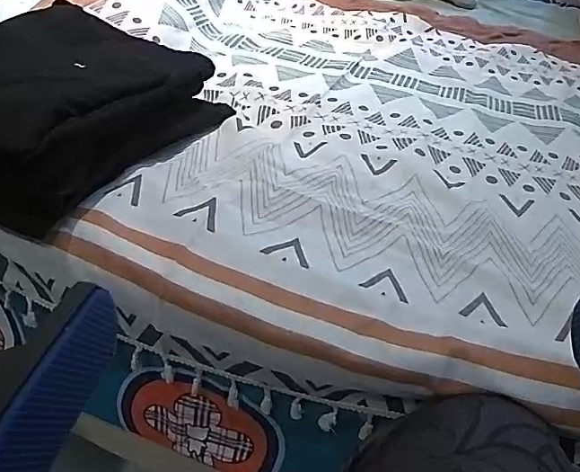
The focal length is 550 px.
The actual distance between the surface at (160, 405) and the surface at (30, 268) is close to 18.4cm.
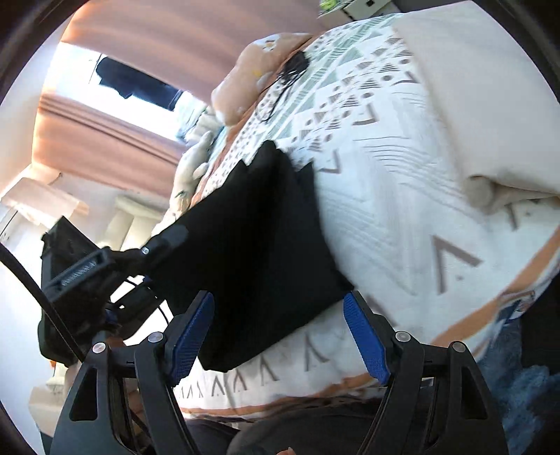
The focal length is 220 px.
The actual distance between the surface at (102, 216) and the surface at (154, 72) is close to 129.4cm.
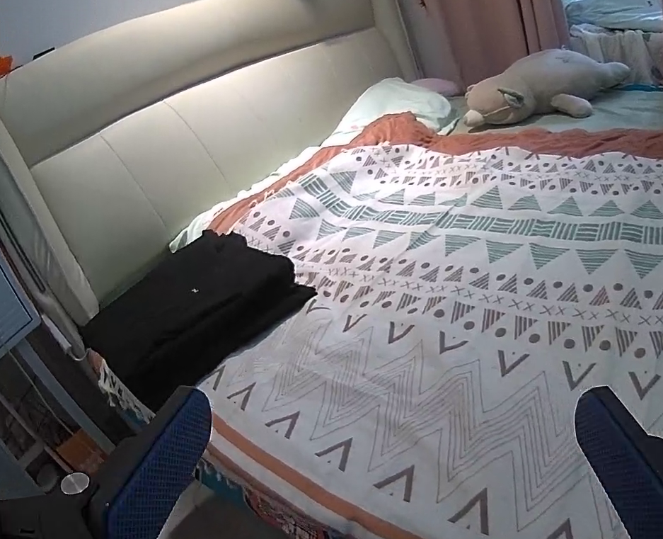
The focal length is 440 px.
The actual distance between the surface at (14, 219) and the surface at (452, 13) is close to 152.9cm.
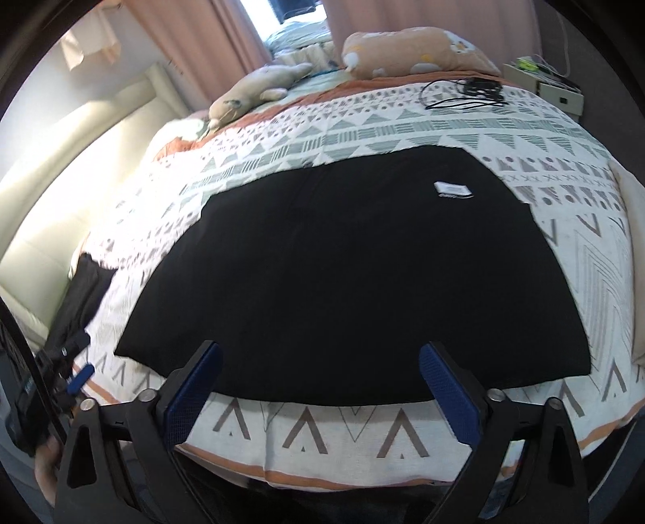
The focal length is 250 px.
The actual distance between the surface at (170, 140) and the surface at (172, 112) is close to 29.6cm.
